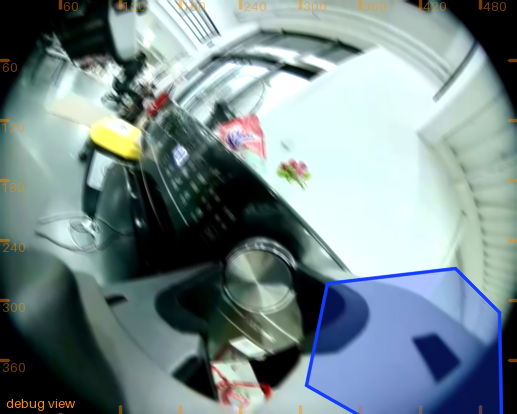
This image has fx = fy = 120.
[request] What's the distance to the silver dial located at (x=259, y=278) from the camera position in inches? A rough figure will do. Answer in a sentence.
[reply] The silver dial located at (x=259, y=278) sits about 4 in away.
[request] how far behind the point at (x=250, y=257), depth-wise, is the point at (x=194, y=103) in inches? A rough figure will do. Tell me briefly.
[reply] Around 64 in, I think.
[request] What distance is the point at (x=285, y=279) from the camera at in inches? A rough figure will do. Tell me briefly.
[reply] Depth: 4 in.
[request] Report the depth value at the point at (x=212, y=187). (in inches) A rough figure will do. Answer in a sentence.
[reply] The camera is 5 in from the point at (x=212, y=187).
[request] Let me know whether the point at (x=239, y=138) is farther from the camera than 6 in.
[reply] Yes.
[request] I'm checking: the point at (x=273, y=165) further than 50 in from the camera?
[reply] No.
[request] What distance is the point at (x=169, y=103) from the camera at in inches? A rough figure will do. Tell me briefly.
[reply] Looks like 8 in.
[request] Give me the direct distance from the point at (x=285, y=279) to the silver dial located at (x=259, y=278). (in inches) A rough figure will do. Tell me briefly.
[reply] Around 1 in.
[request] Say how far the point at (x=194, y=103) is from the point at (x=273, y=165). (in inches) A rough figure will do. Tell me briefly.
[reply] roughly 86 in
